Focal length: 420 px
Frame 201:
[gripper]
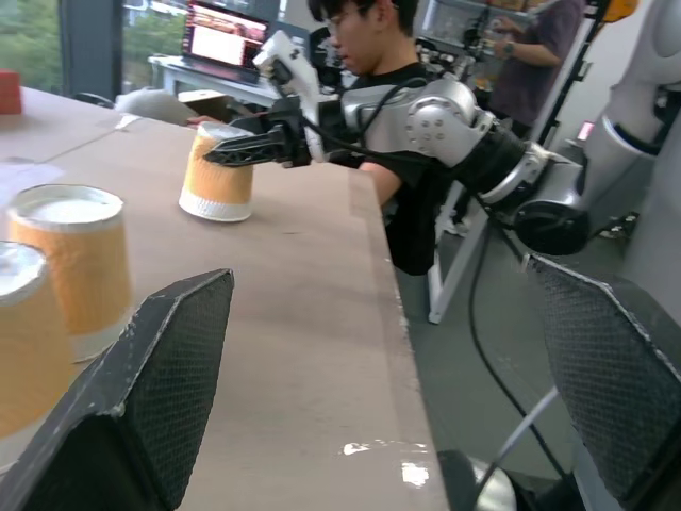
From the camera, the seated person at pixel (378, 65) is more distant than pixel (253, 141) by 592 mm.
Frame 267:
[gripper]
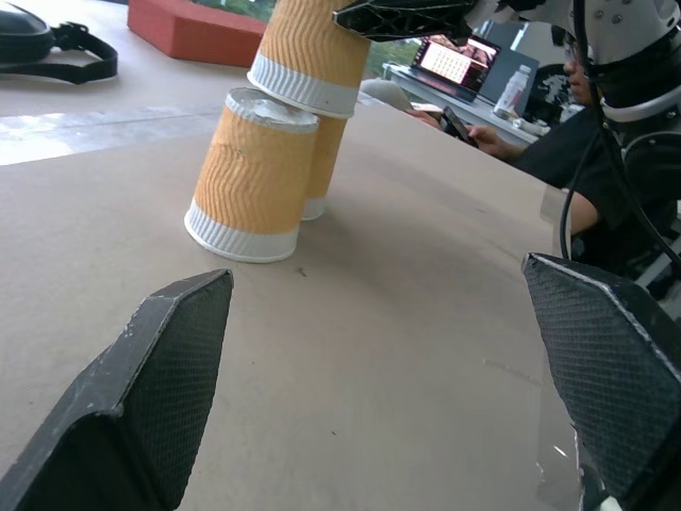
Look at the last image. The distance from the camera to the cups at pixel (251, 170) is 230 mm.
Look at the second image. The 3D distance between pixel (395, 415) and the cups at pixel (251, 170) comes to 146 mm.
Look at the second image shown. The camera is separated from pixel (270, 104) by 236 mm.
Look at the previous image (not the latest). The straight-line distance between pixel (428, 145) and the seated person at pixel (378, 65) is 706 mm.
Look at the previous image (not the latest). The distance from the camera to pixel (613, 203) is 347 mm.
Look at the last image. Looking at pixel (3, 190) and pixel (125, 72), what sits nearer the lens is pixel (3, 190).
